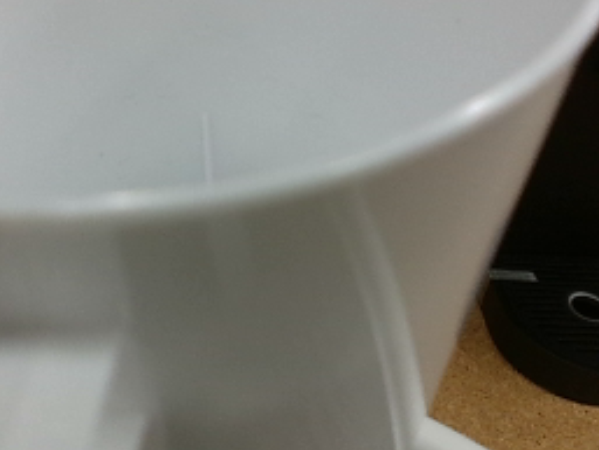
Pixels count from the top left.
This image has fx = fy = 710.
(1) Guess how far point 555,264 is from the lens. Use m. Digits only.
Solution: 0.499
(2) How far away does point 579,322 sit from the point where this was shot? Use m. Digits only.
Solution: 0.457
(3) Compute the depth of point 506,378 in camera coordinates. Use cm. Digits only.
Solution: 45.1
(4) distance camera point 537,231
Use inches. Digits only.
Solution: 19.4
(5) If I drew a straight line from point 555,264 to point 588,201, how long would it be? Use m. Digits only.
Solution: 0.050
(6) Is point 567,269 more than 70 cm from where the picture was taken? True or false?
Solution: false
